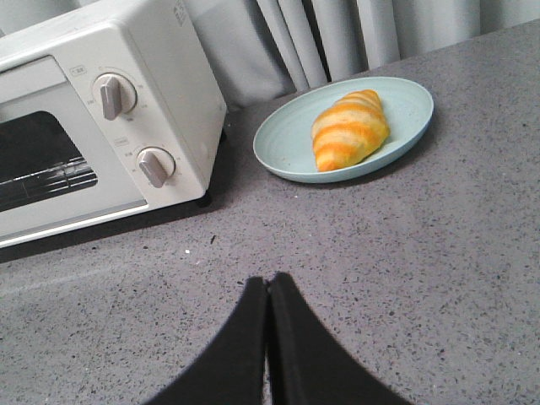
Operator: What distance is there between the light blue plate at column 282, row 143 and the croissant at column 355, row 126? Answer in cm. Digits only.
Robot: 10.7
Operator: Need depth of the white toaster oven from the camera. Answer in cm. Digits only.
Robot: 35.1
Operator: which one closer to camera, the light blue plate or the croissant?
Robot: croissant
